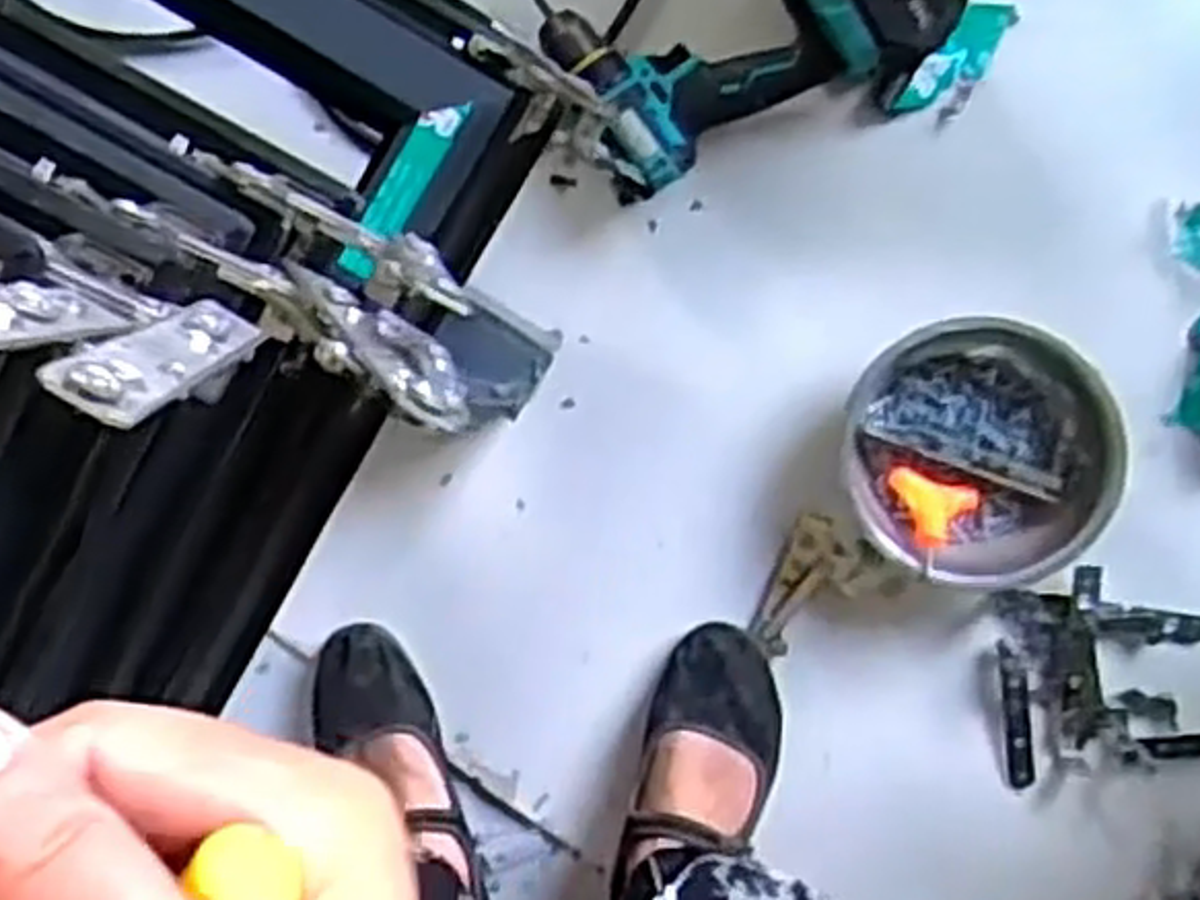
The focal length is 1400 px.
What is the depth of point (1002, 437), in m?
0.931
